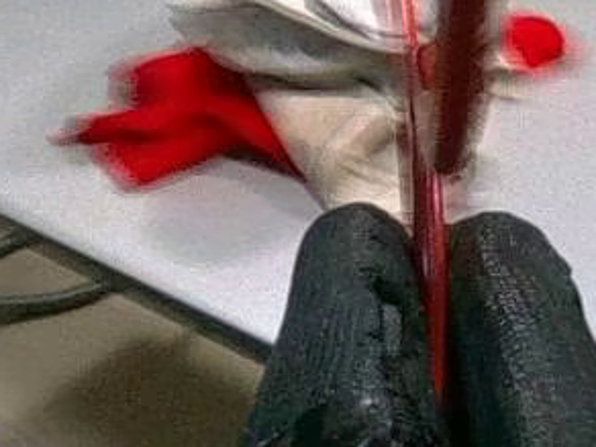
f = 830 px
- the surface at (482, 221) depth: 0.08 m
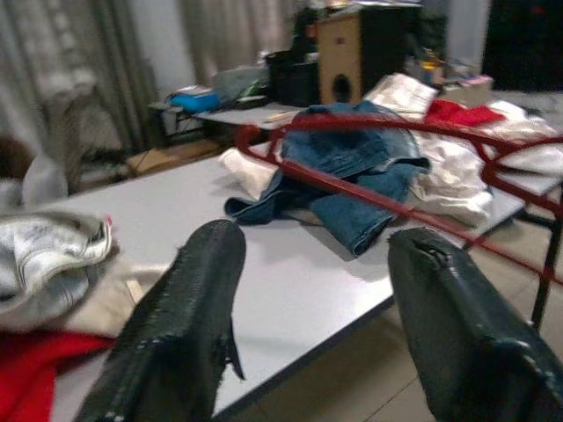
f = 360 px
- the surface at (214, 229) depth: 0.09 m
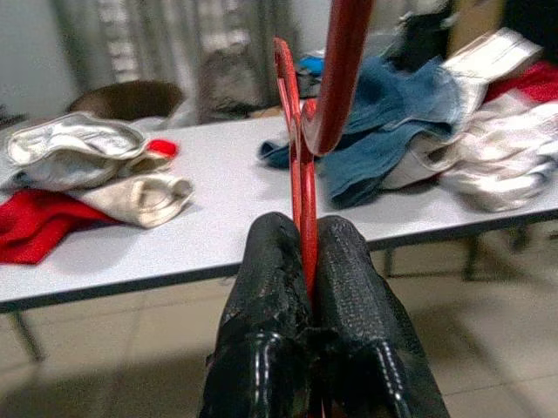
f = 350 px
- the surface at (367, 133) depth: 0.48 m
